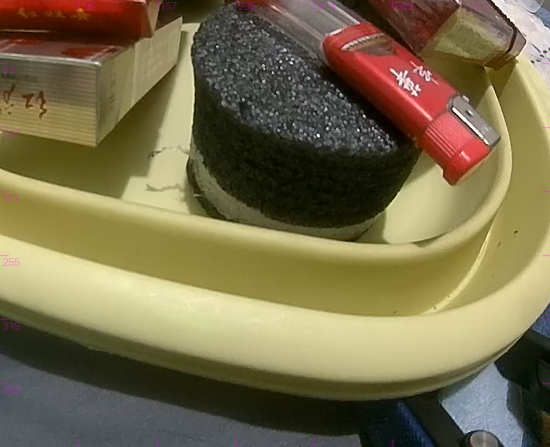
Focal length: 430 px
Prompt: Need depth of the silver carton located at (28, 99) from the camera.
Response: roughly 0.087 m

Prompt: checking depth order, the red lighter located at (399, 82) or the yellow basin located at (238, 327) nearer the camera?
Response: the yellow basin

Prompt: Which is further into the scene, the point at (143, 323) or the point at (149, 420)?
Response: the point at (149, 420)

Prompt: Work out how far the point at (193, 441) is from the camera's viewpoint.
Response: roughly 0.093 m

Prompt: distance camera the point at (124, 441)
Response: roughly 0.088 m

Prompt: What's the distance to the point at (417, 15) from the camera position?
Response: roughly 0.100 m

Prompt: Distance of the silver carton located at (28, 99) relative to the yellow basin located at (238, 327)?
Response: roughly 0.073 m

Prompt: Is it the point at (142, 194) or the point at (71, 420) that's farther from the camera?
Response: the point at (142, 194)

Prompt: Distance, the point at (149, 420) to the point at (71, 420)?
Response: roughly 0.019 m

